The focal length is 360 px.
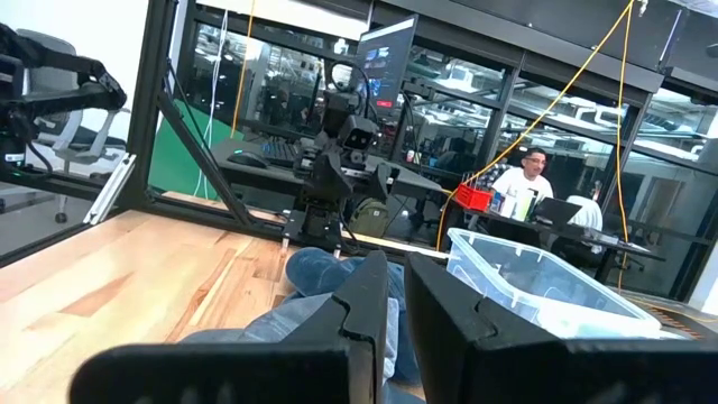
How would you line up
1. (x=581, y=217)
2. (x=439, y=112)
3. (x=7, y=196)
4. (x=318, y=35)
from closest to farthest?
(x=7, y=196) < (x=581, y=217) < (x=318, y=35) < (x=439, y=112)

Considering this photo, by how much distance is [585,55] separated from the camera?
358.0cm

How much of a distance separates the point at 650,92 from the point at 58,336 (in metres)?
4.802

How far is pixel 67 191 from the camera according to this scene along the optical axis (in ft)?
2.286

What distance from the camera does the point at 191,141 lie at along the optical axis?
69.6 centimetres

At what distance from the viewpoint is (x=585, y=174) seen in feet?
12.630

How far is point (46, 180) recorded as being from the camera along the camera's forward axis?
0.696 metres

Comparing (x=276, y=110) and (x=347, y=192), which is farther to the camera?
(x=276, y=110)

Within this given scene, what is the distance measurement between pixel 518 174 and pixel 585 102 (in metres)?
1.462

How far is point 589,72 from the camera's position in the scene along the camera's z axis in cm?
363.9

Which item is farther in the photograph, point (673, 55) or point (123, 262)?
point (673, 55)

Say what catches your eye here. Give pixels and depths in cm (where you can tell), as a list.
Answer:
- separate cap (320, 282)
- table (574, 232): 250.1 cm

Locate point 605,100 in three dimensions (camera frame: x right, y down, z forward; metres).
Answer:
(2.466, -1.055, 3.716)

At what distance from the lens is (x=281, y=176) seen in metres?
1.137

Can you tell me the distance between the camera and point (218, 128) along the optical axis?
11.661ft

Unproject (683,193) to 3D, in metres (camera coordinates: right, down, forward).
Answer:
(3.768, -0.110, 4.270)

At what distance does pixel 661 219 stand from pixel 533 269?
16.238ft

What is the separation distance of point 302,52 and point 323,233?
321.6 centimetres
